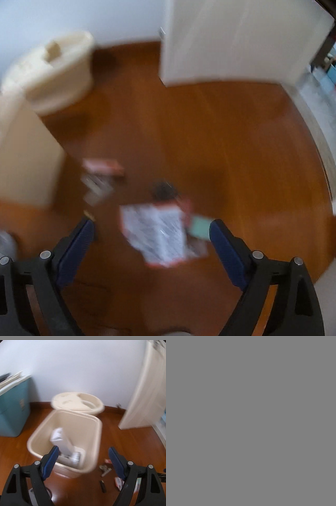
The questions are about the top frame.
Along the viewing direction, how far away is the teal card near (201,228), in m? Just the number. 0.379
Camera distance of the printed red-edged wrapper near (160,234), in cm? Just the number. 34.6
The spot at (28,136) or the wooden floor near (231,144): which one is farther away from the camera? wooden floor near (231,144)
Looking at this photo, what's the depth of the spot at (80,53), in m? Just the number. 0.351
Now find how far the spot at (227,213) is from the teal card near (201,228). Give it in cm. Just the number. 8.4
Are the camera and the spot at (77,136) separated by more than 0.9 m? No
